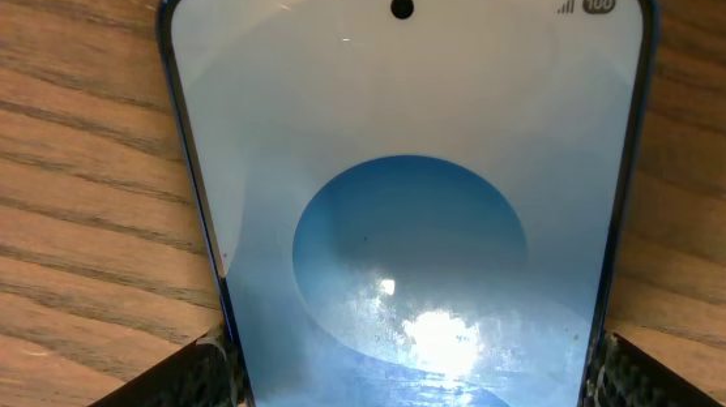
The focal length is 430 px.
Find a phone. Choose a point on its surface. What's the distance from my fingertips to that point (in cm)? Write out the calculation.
Where the fingertips would meet: at (416, 355), depth: about 9.5 cm
Phone: at (409, 105), depth: about 6.5 cm
Forward = object depth - fingertip depth = 6.5 - 9.5 = -3.0 cm
Right of the fingertips: about -0.1 cm
Down from the fingertips: about -4.9 cm
Total distance = sqrt(forward^2 + right^2 + down^2) = sqrt((-3.0)^2 + (-0.1)^2 + (-4.9)^2) = 5.7 cm
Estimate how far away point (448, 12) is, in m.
0.06
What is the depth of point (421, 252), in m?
0.07
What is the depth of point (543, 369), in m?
0.09
